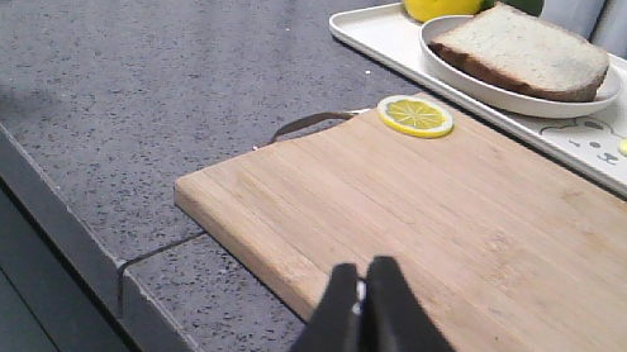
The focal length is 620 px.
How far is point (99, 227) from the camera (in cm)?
33.9
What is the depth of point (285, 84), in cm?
52.6
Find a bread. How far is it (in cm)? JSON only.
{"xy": [517, 51], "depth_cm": 56.0}
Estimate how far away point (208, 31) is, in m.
0.59
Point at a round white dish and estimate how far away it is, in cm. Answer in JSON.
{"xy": [506, 100], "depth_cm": 52.5}
